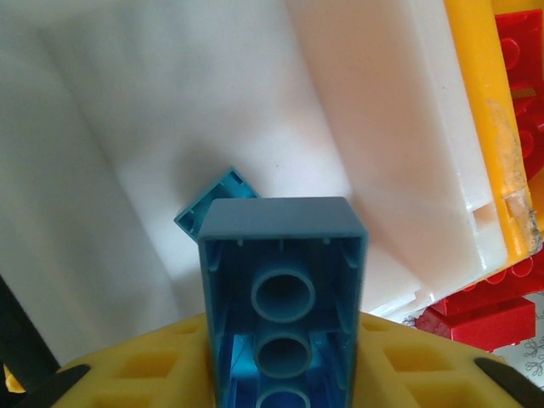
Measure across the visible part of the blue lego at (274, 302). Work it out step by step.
Real size ≈ 3.2 cm
Endpoints: (206, 302), (359, 302)
Size in pixels = 359 - 206 = 153 px
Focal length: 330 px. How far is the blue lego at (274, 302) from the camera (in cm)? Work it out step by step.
Distance = focal length · real size / size in pixels = 330 · 3.2 / 153 = 6.9 cm
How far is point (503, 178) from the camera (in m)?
0.090
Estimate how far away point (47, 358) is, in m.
0.078
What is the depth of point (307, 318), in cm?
7.7
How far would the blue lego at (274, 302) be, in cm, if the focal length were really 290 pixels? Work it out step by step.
Distance = focal length · real size / size in pixels = 290 · 3.2 / 153 = 6.1 cm
